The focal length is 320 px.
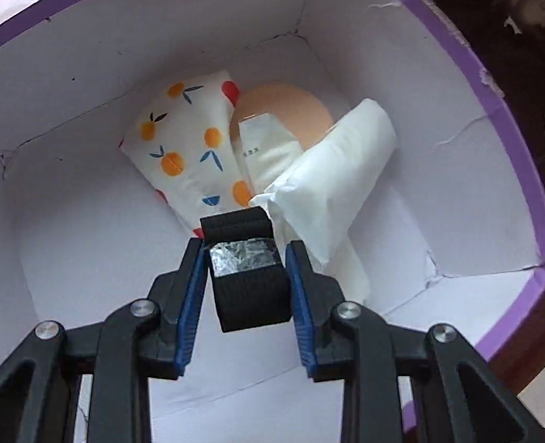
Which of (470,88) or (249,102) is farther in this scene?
(249,102)

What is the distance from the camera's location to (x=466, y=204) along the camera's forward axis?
17.5cm

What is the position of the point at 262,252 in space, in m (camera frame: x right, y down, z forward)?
(-0.003, 0.011, 0.116)

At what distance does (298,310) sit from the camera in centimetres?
9.3

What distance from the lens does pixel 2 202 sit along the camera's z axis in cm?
19.3

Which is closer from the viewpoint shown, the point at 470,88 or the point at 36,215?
the point at 470,88

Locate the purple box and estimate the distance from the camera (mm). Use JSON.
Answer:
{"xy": [366, 29], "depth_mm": 177}

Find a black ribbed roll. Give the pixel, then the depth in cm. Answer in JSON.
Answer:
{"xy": [251, 299], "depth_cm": 10.7}

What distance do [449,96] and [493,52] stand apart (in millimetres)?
1216

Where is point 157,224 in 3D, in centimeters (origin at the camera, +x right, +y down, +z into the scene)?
(-7.8, 0.3, 21.0)

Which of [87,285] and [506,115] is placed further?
[87,285]

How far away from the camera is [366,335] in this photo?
2.93 inches

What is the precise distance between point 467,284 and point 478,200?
5.6 cm

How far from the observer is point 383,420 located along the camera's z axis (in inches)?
2.03

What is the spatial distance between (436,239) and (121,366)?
213 mm

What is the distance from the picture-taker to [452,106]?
154 millimetres

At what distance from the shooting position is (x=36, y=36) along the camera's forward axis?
126 millimetres

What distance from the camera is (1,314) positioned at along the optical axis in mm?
154

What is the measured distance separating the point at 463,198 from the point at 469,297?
0.060m
